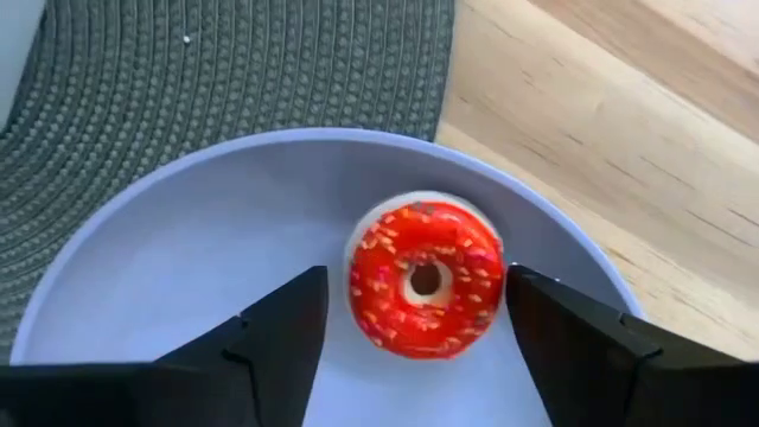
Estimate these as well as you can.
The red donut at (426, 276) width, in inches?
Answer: 1.6 inches
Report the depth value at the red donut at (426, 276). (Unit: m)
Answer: 0.105 metres
